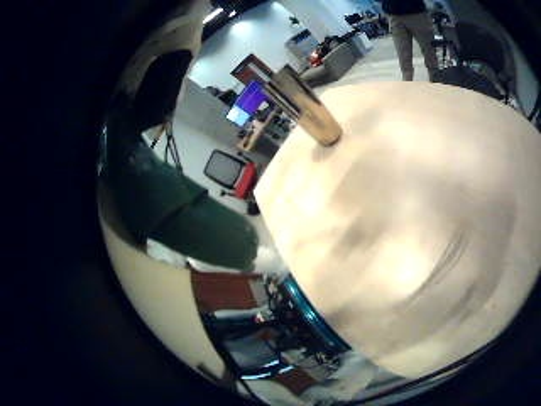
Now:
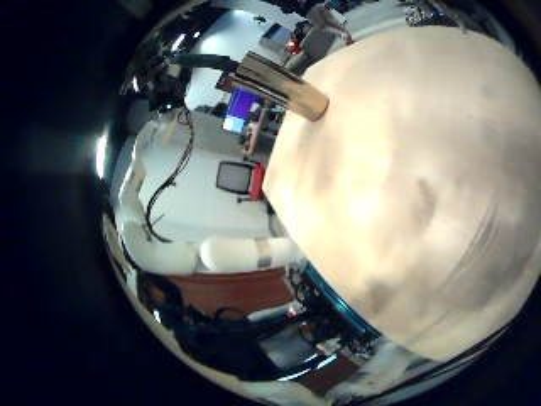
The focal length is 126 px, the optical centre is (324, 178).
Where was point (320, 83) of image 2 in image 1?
[337, 112]
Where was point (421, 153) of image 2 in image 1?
[412, 204]
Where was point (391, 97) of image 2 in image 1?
[399, 148]
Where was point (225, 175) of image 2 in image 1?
[215, 164]
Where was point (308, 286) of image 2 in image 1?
[282, 297]
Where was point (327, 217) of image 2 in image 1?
[318, 239]
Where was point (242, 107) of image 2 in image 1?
[252, 102]
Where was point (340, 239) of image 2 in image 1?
[328, 261]
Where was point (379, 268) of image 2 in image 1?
[359, 290]
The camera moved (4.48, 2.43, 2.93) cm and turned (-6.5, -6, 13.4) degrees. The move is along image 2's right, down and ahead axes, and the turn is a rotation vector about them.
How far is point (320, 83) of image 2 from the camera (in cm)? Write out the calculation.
Match in image 1: (337, 112)
Lens distortion: too large to triangulate
Estimated depth ≈ 44.3 cm
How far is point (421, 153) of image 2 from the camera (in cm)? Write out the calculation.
Match in image 1: (412, 204)
Lens distortion: too large to triangulate
Estimated depth ≈ 16.9 cm
